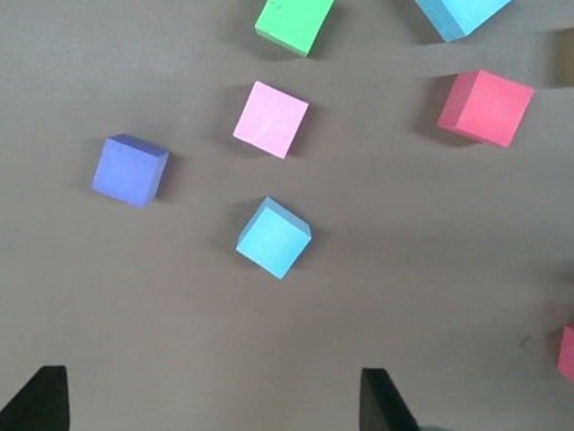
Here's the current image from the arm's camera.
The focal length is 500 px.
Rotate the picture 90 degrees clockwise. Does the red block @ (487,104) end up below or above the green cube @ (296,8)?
below
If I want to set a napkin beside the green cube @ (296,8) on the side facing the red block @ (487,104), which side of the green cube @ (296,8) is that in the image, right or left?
right
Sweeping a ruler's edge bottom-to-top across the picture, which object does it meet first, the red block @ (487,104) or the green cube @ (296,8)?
the red block
